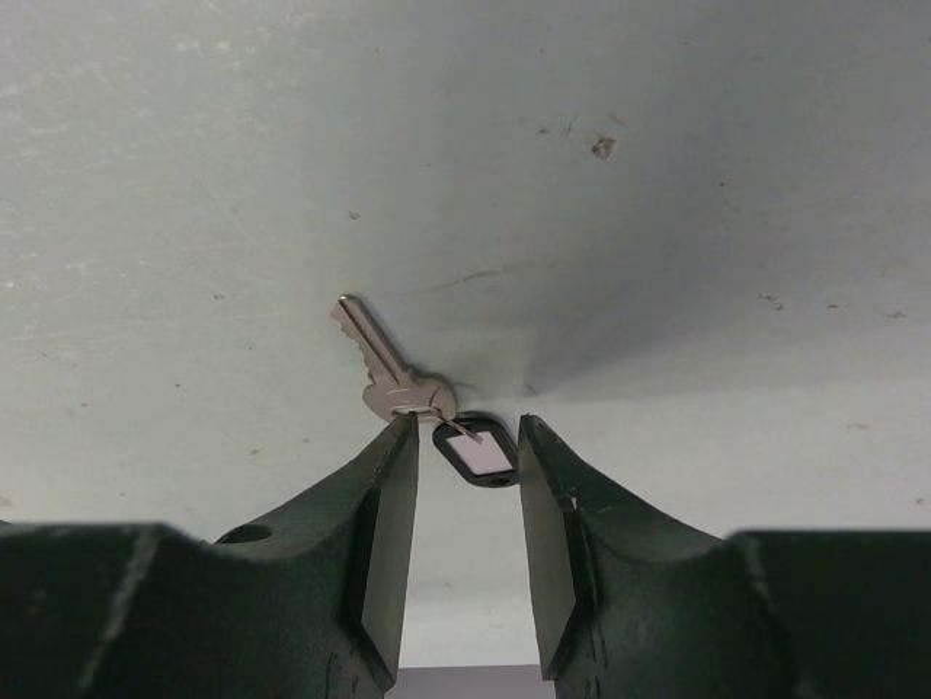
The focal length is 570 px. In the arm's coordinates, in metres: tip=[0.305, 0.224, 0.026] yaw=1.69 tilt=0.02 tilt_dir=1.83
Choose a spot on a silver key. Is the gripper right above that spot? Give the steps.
Silver key: at (399, 389)
Spot straight below the gripper: (467, 387)
Error right in the picture ≈ -0.019 m
Error up in the picture ≈ 0.001 m
Picture right, in the arm's axes = (cos(yaw), sin(yaw)) = (cos(1.69), sin(1.69)) = (-0.119, 0.993)
Picture up, in the arm's axes = (-sin(yaw), cos(yaw)) = (-0.993, -0.119)
Move = error right · picture right + error up · picture up = -0.019 · (-0.119, 0.993) + 0.001 · (-0.993, -0.119) = (0.001, -0.019) m
Goal = tip + move = (0.305, 0.224) + (0.001, -0.019) = (0.306, 0.205) m
Distance to move = √(0.001² + (-0.019)²) = 0.019 m
Lined up (within 0.02 m)? 0.019 < 0.02, so yes
